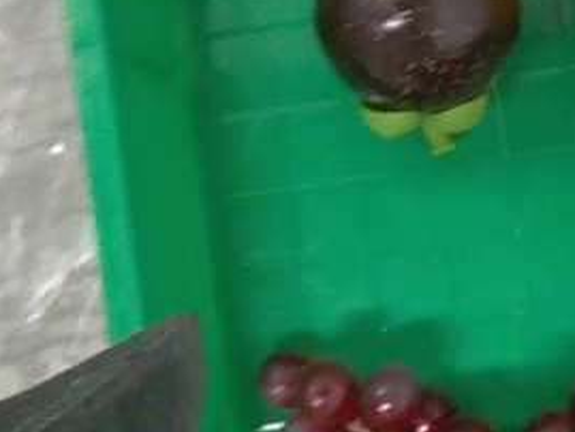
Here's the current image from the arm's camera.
I want to know how far the surface at (454, 287) is from the camera. [cm] Return JSON.
Answer: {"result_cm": 31.7}
Quick one: depth of the surface at (65, 264)? [cm] Return JSON.
Answer: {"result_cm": 34.7}
If you measured straight from the surface at (477, 368) to the surface at (212, 413) with a ruler, what would you get? [cm] Return JSON.
Answer: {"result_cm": 8.9}
Would the surface at (340, 298) be more than 44 cm from the camera in this shot? Return JSON.
Answer: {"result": false}
Based on this photo, what's the distance between the surface at (447, 159) and the surface at (340, 298)? [cm] Return JSON.
Answer: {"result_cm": 6.1}
At what distance from the camera does the surface at (477, 368) appear? [cm] Return JSON.
Answer: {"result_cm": 31.4}
Tell me the distance from the viewpoint to the surface at (405, 142). [cm] Return JSON.
Answer: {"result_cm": 32.3}
The surface at (447, 159) — depth? [cm] Return JSON.
Answer: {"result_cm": 32.0}
